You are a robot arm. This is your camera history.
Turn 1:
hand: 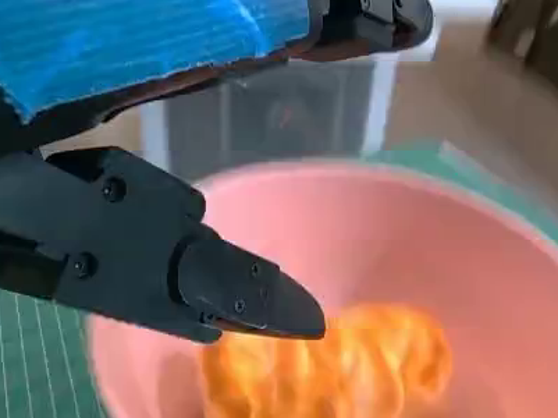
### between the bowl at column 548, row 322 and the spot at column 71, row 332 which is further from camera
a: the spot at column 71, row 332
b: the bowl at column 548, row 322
a

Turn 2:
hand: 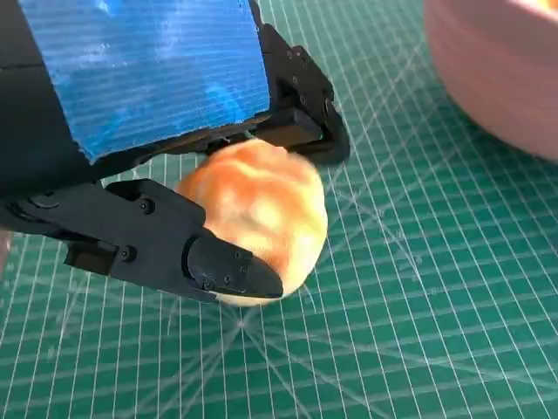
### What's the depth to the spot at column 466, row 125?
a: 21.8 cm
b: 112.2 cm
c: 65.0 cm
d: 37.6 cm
a

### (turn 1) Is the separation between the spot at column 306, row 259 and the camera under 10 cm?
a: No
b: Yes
a

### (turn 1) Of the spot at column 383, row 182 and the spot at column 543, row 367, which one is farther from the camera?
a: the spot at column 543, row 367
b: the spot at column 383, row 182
b

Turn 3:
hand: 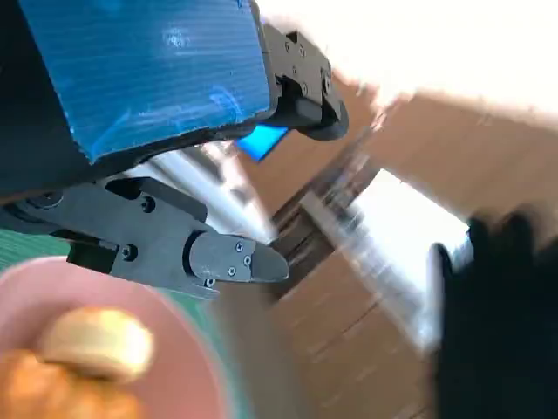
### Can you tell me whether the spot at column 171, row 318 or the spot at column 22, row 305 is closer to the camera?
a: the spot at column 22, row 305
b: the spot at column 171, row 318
a

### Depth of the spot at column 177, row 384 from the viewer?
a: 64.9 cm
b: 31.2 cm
b

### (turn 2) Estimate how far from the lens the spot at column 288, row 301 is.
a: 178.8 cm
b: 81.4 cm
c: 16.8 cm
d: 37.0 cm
c

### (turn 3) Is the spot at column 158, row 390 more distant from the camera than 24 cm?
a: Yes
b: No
a

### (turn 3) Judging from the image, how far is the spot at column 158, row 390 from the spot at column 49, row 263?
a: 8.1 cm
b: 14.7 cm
b

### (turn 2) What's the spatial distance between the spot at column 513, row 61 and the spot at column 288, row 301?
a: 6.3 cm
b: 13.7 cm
b

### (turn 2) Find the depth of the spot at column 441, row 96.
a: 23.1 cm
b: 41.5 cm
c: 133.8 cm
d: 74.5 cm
a

